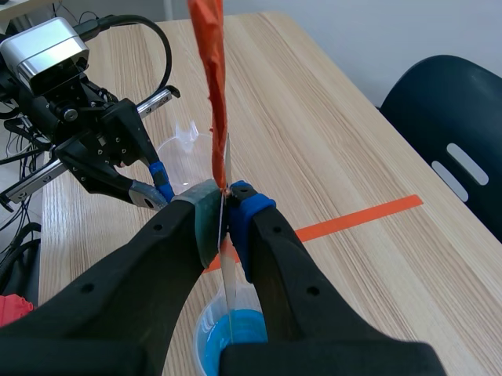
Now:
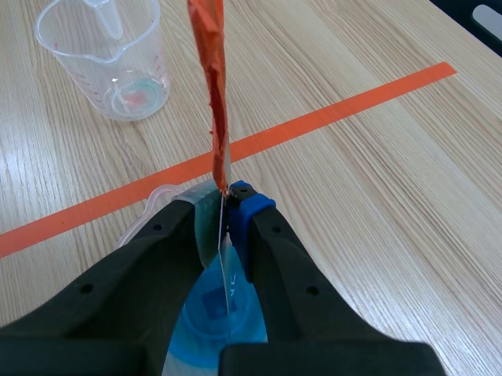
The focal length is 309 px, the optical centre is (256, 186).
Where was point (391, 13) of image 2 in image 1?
[381, 151]
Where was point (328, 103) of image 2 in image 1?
[330, 218]
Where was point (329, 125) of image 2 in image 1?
[329, 235]
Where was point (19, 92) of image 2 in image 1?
hidden
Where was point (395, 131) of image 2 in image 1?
[375, 244]
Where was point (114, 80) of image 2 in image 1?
hidden
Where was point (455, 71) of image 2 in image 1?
[422, 202]
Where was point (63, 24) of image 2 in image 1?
[165, 155]
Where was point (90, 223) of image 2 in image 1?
hidden
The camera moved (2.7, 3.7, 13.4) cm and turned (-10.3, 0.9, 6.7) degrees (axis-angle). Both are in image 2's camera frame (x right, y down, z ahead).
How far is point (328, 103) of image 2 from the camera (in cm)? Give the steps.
Match in image 1: (330, 218)
Lens distortion: small
With the camera's turn undone = (330, 218) rotated by (10.3, -0.9, -6.7) degrees = (325, 154)
Shift in y = 154 - 103 = 51 px
Pixels from centre = 154 - 186 = -32 px
Depth = (focal length * move down - pixels from centre * move ahead) / shift = (309 * 3.7 - (-32) * 13.4) / 51 = (1143.3 - (-428.8)) / 51 = 1572.1 / 51 = 30.8 cm
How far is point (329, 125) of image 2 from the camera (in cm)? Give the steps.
Match in image 1: (329, 235)
Lens distortion: small
With the camera's turn undone = (329, 235) rotated by (10.3, -0.9, -6.7) degrees = (325, 171)
Shift in y = 171 - 125 = 46 px
Pixels from centre = 171 - 186 = -15 px
Depth = (focal length * move down - pixels from centre * move ahead) / shift = (309 * 3.7 - (-15) * 13.4) / 46 = (1143.3 - (-201)) / 46 = 1344.3 / 46 = 29.2 cm
